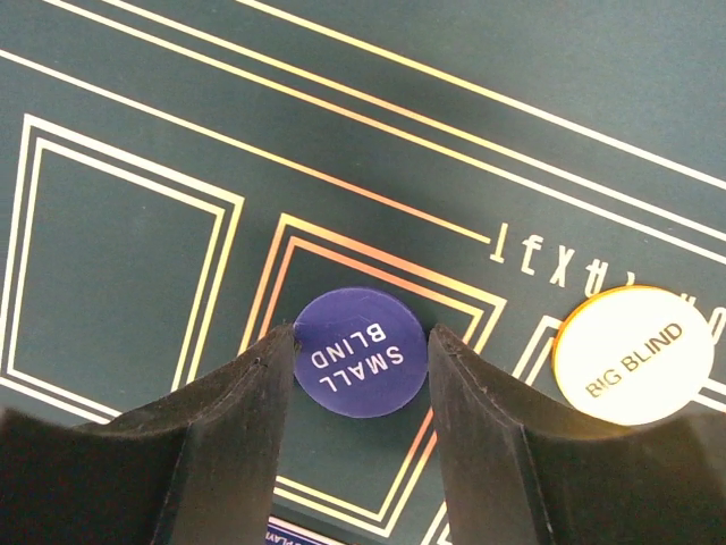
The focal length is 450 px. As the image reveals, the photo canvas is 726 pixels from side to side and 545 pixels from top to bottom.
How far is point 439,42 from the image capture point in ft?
0.417

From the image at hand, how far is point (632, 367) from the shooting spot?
143mm

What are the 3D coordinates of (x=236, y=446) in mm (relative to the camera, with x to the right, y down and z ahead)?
(-24, 32, 83)

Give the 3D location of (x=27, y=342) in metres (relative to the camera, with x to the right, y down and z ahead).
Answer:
(-0.131, 0.025, 0.171)

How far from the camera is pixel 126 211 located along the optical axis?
0.152 m

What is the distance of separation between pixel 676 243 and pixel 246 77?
141 mm

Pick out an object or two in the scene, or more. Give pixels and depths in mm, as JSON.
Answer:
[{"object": "yellow-rimmed disc", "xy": [632, 354], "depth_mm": 142}, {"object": "purple disc", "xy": [361, 369], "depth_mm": 152}]

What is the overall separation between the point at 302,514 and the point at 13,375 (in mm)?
129

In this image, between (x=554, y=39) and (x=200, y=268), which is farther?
(x=200, y=268)

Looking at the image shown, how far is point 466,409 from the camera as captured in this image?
0.301 feet

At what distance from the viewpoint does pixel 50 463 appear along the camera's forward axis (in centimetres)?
3.9

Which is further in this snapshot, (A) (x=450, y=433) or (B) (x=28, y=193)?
(B) (x=28, y=193)

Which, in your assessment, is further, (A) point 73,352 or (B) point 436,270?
(A) point 73,352

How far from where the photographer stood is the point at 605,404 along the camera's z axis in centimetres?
14.7

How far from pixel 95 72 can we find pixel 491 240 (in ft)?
0.449

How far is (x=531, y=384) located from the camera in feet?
0.498

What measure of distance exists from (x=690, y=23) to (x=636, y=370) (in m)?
0.101

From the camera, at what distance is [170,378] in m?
0.168
